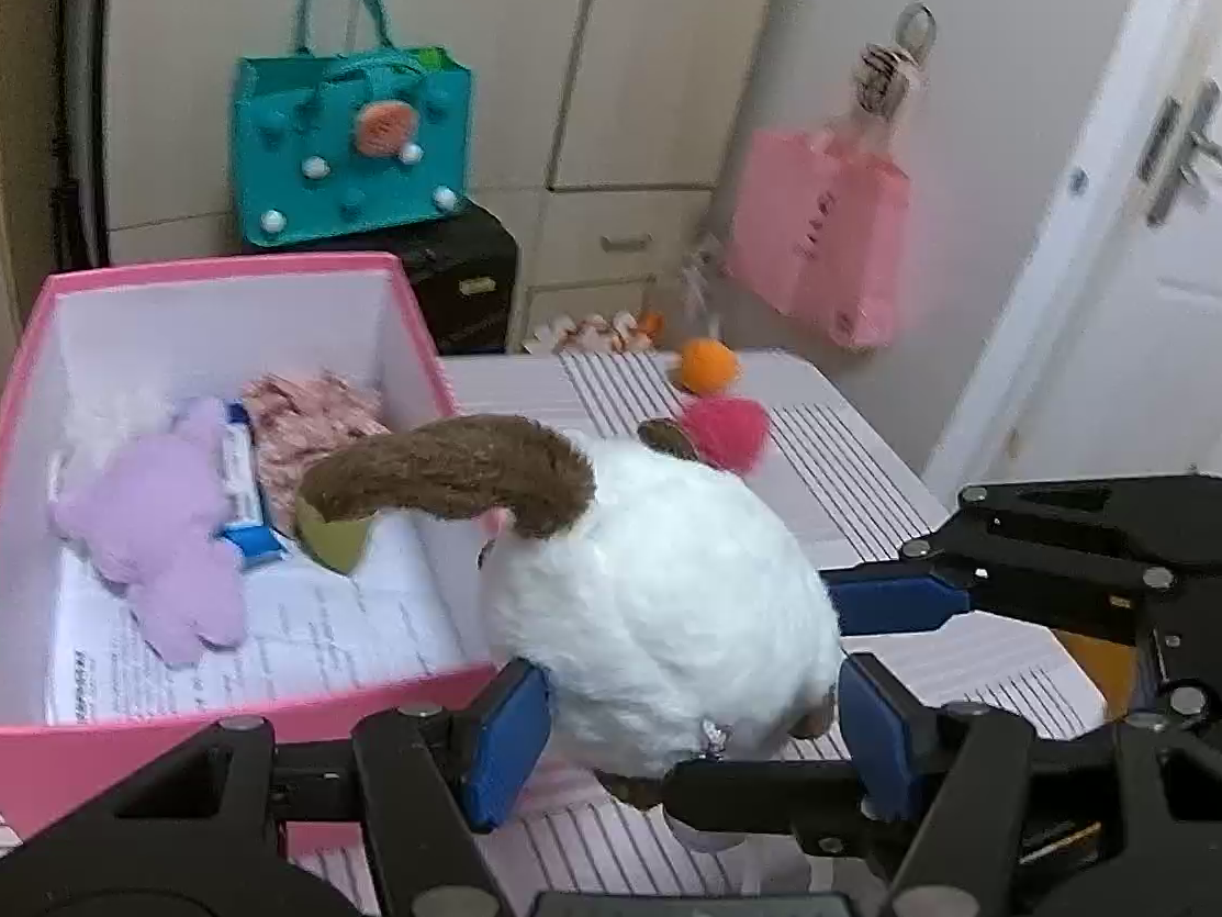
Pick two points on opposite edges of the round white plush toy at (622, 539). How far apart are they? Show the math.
Real span ≈ 5.4 cm
Edges: (509, 661), (695, 462)
Span in the image = √((695 − 509)² + (661 − 462)²) = 272 px
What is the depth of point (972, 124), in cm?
98.6
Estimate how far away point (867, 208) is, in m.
1.078
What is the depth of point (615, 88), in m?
1.203
